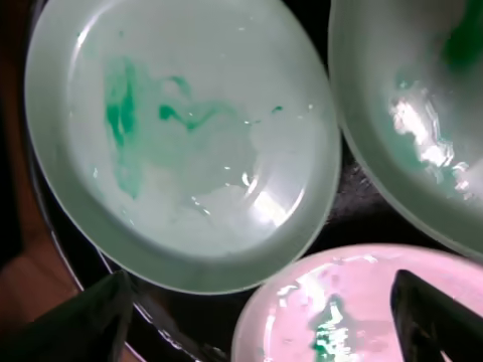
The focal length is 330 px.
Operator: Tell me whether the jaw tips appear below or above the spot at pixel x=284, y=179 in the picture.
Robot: below
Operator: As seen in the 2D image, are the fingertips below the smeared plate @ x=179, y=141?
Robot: yes
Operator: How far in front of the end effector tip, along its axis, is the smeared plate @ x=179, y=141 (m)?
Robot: approx. 0.109m
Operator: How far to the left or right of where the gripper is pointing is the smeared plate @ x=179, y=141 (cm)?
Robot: 4.5cm to the left
